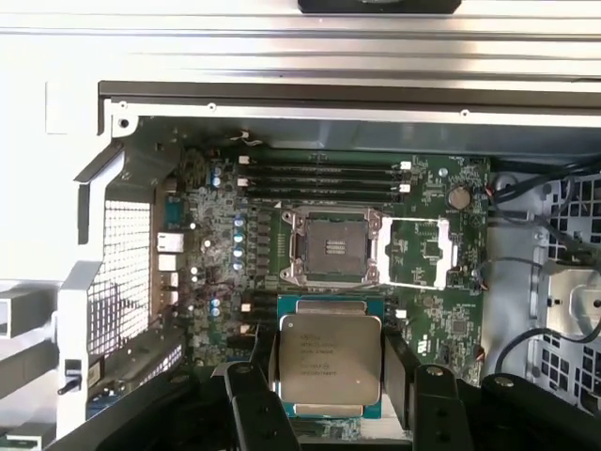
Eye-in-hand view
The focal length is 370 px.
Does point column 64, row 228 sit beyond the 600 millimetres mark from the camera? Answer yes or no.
No
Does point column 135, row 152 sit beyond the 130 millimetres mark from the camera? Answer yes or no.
Yes
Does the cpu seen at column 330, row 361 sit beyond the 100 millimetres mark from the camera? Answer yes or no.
Yes
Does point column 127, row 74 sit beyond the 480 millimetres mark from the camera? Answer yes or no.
No
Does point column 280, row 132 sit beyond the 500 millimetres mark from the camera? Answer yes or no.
No
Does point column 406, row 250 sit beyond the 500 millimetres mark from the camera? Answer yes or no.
No
